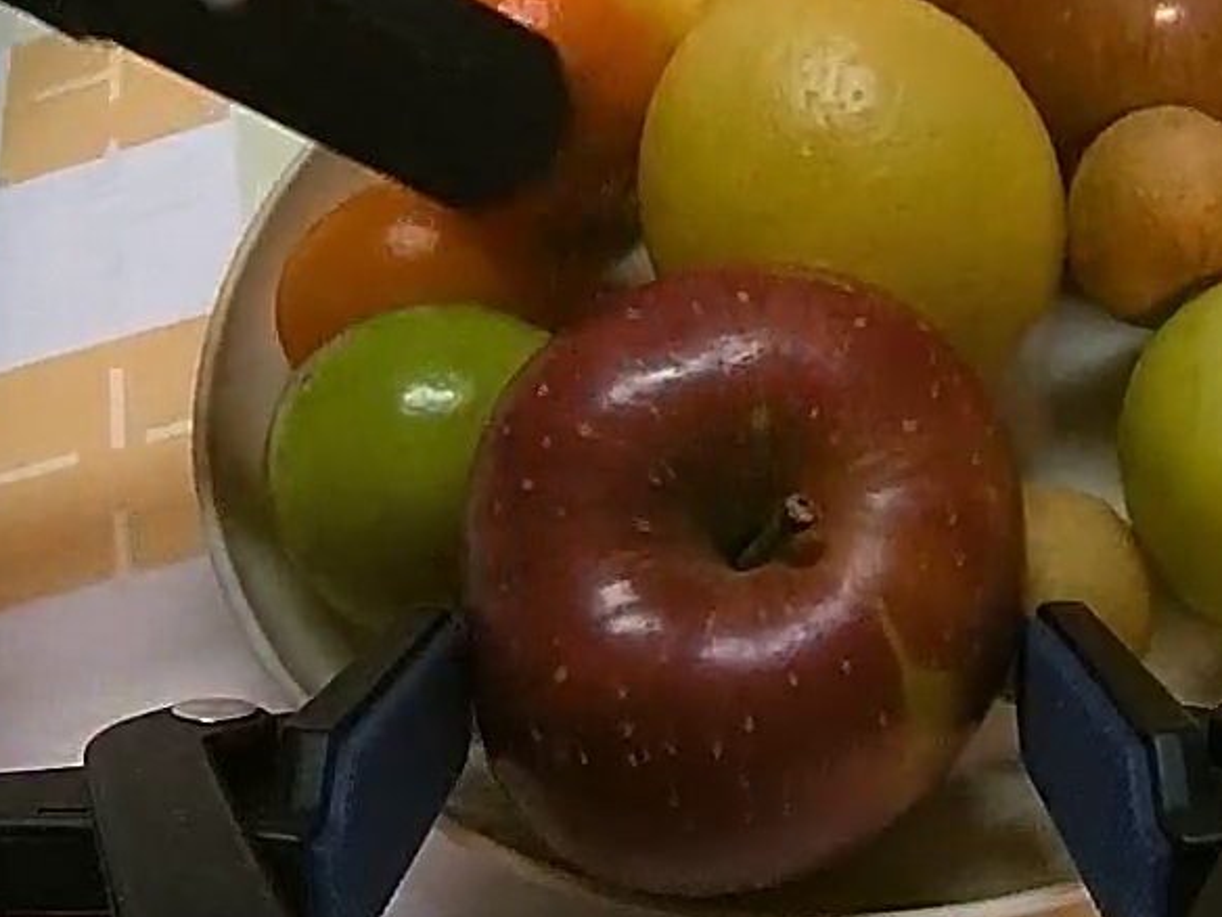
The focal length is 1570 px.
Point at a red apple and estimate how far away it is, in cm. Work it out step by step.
Location: (739, 503)
Opposite edges: (742, 269), (742, 890)
Size in pixels = 890 - 269 = 621 px
Actual size ≈ 5.4 cm
Depth = focal length × actual size / size in pixels = 1570 × 5.4 / 621 = 13.7 cm
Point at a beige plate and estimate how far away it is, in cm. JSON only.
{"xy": [974, 853], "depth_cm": 16.6}
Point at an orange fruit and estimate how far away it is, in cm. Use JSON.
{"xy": [379, 248], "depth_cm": 22.1}
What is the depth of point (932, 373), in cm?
13.7
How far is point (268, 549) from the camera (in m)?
0.21
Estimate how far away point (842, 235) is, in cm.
18.9
